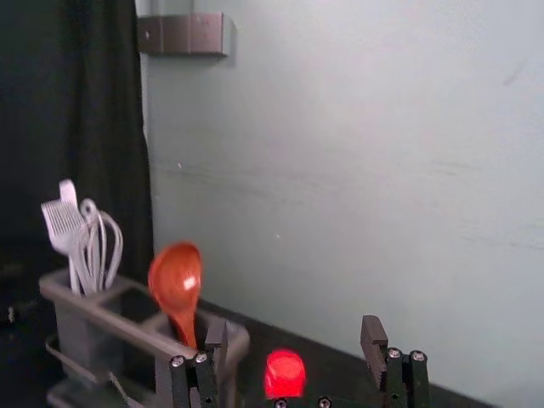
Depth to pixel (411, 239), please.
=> 741 mm
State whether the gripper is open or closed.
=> The gripper is open, with a wide gap between its two fingers.
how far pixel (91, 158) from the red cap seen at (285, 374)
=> 867 mm
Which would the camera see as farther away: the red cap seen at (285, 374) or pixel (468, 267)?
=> Pixel (468, 267)
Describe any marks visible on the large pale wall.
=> It is mostly plain, with a few faint scuffs and small specks.
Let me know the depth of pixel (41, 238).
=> 851 mm
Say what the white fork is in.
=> A grey utensil holder
